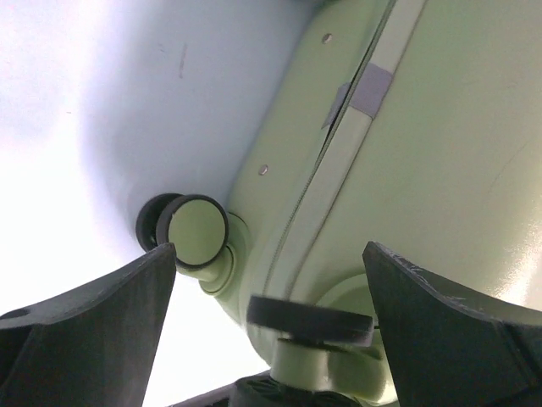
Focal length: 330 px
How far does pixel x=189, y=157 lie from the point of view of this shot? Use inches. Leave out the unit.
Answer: 10.8
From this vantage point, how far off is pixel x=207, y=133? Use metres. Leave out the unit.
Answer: 0.280
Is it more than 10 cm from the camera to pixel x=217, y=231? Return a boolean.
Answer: True
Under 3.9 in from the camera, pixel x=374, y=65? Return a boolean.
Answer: False
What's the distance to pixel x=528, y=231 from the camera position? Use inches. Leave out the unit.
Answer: 6.9
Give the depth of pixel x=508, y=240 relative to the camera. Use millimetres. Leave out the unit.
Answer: 177
